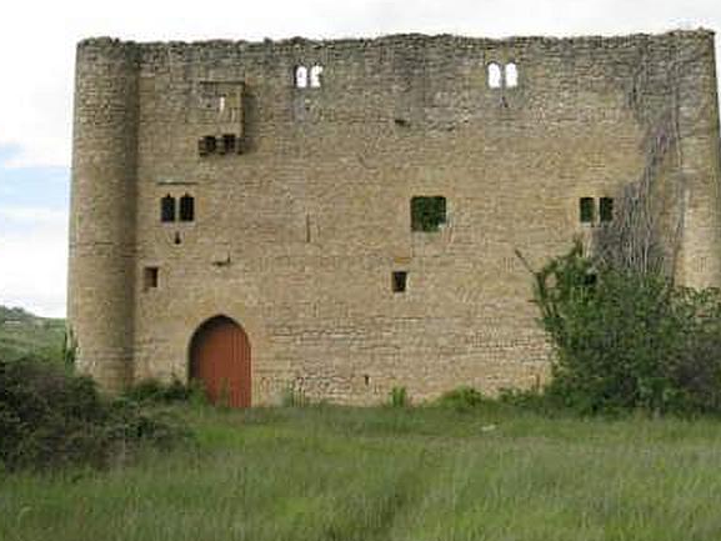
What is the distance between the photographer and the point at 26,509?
6234 millimetres

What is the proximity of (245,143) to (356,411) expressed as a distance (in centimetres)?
594

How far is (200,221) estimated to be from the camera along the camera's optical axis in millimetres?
18096

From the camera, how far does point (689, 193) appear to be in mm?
16901

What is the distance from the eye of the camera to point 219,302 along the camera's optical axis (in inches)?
705

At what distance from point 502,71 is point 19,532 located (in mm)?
14076

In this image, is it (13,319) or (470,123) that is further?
(13,319)

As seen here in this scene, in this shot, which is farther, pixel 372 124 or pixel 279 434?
pixel 372 124

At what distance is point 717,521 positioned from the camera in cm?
645

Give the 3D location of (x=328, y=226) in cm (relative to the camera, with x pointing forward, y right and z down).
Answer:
(1778, -64, -87)

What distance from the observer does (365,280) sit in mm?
17597

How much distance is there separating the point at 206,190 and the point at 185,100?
189 centimetres

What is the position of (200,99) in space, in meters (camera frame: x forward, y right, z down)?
(18.13, -3.22, -3.45)

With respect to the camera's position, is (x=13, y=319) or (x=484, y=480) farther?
(x=13, y=319)

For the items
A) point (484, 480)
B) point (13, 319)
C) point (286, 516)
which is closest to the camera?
point (286, 516)

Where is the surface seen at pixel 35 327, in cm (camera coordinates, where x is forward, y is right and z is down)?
(4811, -1726, 305)

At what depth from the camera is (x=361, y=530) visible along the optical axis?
6.54m

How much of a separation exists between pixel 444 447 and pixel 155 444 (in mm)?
3522

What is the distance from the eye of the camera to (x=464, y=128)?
695 inches

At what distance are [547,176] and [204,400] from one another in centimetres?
800

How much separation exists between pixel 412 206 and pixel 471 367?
3.36 m

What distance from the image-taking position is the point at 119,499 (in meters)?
6.96

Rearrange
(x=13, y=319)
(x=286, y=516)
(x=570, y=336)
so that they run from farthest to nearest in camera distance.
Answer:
1. (x=13, y=319)
2. (x=570, y=336)
3. (x=286, y=516)
